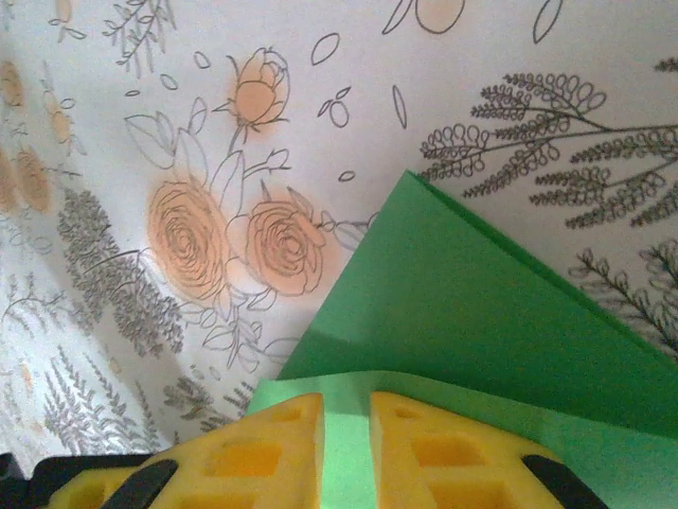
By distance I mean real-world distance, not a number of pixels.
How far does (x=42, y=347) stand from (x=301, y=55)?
23.3cm

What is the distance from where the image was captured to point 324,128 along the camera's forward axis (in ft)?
0.307

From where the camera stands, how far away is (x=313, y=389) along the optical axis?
11.1 cm

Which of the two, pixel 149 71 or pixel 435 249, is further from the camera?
pixel 149 71

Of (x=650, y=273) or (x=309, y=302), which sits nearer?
(x=650, y=273)

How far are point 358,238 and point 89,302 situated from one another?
14.7cm

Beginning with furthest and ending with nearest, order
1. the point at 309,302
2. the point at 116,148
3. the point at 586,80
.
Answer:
the point at 116,148, the point at 309,302, the point at 586,80

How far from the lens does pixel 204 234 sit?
0.127 m

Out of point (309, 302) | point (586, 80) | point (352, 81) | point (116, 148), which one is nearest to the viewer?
point (586, 80)

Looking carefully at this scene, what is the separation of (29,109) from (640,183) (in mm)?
209

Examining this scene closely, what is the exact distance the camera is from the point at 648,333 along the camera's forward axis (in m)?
0.069

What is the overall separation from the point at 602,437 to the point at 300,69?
93mm

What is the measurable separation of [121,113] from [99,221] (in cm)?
4.8

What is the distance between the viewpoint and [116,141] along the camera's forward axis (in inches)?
5.51

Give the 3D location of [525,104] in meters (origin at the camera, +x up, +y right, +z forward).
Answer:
(0.026, 0.032, 0.071)

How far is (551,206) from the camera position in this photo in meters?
0.072

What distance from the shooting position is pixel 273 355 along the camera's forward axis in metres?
0.123

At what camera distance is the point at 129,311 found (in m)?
0.164

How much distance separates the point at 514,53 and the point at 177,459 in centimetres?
8.6

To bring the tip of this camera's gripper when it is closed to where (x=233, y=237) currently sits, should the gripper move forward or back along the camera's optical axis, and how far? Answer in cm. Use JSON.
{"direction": "forward", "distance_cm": 2.6}

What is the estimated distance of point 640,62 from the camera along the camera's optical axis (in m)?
0.061

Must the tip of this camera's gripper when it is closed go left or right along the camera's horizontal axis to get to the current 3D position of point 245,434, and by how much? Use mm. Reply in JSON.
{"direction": "left", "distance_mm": 18}

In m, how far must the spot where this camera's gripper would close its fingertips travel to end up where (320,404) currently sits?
0.012

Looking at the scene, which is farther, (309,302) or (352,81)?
(309,302)

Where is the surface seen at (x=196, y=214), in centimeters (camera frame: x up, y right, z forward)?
(1.2, -4.5, 12.6)

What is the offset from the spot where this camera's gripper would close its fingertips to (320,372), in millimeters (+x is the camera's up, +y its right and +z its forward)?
(4, -7, 18)

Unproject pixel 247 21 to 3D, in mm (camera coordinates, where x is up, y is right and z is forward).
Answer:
(55, -23, 98)
